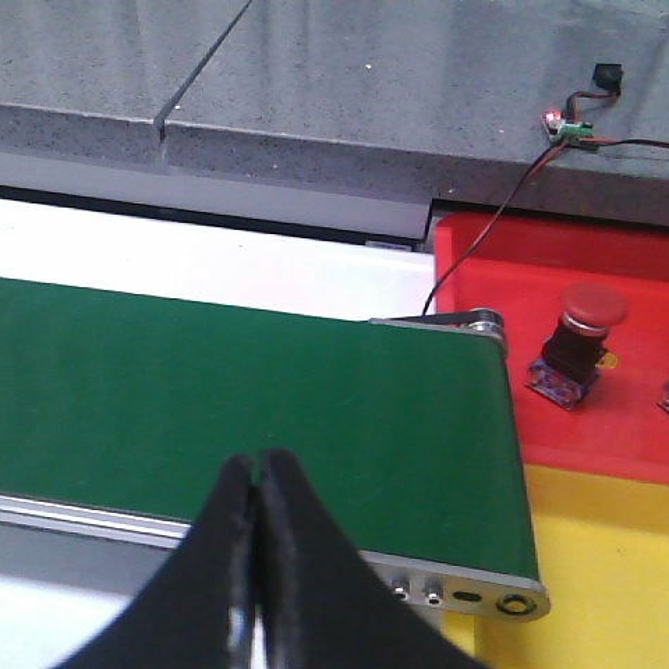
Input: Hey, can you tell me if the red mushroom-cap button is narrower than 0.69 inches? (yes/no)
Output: no
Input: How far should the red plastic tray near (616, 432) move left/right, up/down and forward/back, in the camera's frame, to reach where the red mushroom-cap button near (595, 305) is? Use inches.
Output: 1.0 inches to the left, 3.1 inches up, 1.0 inches back
